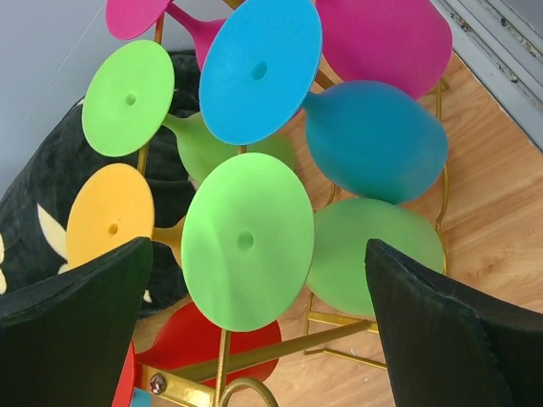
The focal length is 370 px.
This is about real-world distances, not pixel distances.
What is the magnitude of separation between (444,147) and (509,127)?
0.20 meters

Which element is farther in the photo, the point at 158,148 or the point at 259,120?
the point at 158,148

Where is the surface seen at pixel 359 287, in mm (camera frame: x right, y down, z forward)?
(53, 51, 226)

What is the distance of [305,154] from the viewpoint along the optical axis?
557mm

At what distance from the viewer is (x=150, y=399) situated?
672 millimetres

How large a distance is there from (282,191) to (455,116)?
37.3 cm

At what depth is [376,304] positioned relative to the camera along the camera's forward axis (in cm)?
13.5

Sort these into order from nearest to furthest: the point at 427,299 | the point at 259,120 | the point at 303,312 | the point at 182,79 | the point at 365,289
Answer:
the point at 427,299
the point at 259,120
the point at 365,289
the point at 303,312
the point at 182,79

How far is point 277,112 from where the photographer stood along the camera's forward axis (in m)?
0.16

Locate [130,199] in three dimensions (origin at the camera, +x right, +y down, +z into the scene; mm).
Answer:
(-78, -2, 204)

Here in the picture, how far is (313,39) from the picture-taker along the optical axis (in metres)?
0.15

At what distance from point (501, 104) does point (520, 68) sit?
0.05 meters

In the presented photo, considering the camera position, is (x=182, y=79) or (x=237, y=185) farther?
(x=182, y=79)

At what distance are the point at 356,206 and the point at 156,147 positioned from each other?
313 millimetres

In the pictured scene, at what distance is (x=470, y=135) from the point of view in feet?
1.39

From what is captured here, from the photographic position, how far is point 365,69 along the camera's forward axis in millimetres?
259

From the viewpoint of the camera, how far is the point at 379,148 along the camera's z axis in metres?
0.23

